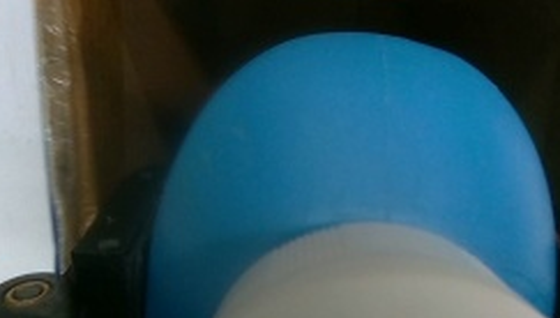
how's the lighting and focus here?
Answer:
dim and a bit blurry
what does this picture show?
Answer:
it's a close-up of a rounded blue bottle-like container with a pale ridged cap, with part of a black gripper at the left edge.
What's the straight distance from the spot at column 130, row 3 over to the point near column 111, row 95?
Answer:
Approximately 1.0 inches
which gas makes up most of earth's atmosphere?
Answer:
nitrogen
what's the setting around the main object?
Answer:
it's in a dark space with a brown, cardboard-like edge on the left and something white beyond it.
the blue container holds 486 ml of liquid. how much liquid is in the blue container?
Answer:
486 ml
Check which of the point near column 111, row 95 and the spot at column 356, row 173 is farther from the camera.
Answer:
The point near column 111, row 95
